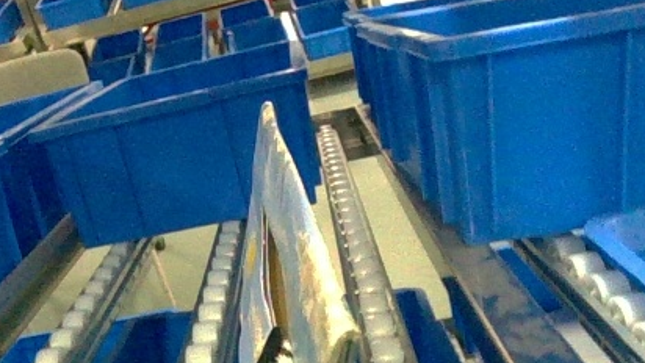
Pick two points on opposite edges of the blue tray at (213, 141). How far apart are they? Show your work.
Real span ≈ 31.5 cm
Edges: (56, 173), (311, 122)
Span in pixels = √((311 - 56)² + (173 - 122)²) = 260 px
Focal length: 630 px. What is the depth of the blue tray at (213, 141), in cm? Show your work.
Depth = focal length × real span / span in pixels = 630 × 31.5 / 260 = 76.3 cm
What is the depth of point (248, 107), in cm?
73.5
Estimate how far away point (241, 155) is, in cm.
75.5
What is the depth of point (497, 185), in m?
0.488
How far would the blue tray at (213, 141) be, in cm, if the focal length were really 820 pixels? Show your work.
Depth = focal length × real span / span in pixels = 820 × 31.5 / 260 = 99.3 cm
